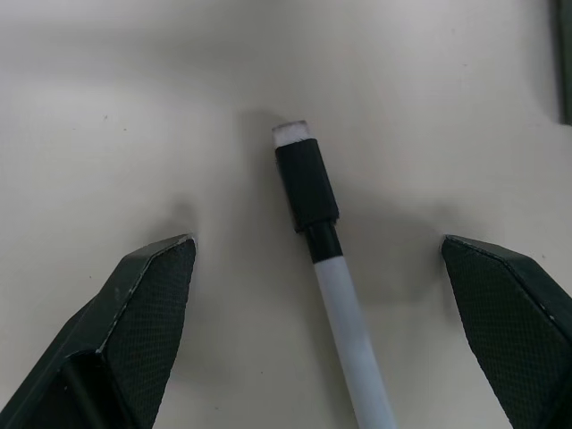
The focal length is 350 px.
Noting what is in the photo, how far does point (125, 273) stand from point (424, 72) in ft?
0.35

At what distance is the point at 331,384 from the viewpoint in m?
0.10

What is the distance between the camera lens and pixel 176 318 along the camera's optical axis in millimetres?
84

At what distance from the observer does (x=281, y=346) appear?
9.7 centimetres

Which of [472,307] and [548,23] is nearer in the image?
[472,307]

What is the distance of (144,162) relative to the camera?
0.10 m

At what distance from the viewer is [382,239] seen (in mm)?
103

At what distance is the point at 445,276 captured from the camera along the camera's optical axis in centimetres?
10.2

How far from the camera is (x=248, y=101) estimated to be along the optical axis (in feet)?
0.36

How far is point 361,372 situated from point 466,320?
0.03 metres

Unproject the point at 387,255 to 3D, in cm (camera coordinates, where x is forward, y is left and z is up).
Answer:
(10.2, -2.9, -1.1)

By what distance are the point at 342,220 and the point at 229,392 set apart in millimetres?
57

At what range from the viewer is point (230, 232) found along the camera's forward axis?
0.335 ft

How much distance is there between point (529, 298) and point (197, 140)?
0.299 feet

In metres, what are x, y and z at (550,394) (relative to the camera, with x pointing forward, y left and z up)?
(0.060, -0.045, -0.031)

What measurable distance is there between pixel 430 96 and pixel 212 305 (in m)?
0.09

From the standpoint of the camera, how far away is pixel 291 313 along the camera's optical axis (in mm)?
99

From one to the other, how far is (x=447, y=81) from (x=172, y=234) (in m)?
0.10

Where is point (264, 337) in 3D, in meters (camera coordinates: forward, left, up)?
(0.098, 0.006, -0.033)
